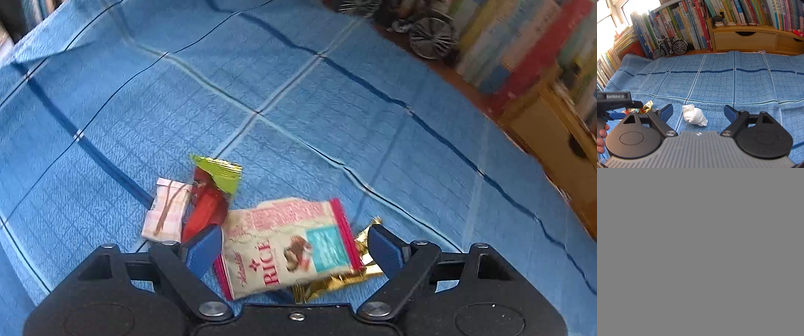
(1) Pixel x=712, y=65 vs the blue checked cloth at x=726, y=80: how much deeper into the scene is the first?
(A) 6.2 cm
(B) 13.3 cm
Solution: A
(2) distance camera the crumpled white paper tissue at x=694, y=115
(A) 17.0 cm
(B) 29.8 cm
(C) 52.1 cm
(D) 91.2 cm
Solution: A
(3) What's farther from the viewpoint: pixel x=701, y=116 or pixel x=645, y=54?
(A) pixel x=645, y=54
(B) pixel x=701, y=116
Solution: A
(4) From where this photo was taken, how far away is pixel x=653, y=39?
(A) 40.2 cm
(B) 56.4 cm
Solution: A
(5) What is the distance between the camera and the small model bicycle at x=670, y=47?
(A) 28.8 cm
(B) 41.8 cm
(C) 19.8 cm
Solution: B
(6) Check whether pixel x=711, y=143 lies at a greater depth than pixel x=641, y=31.
(A) No
(B) Yes
Solution: A
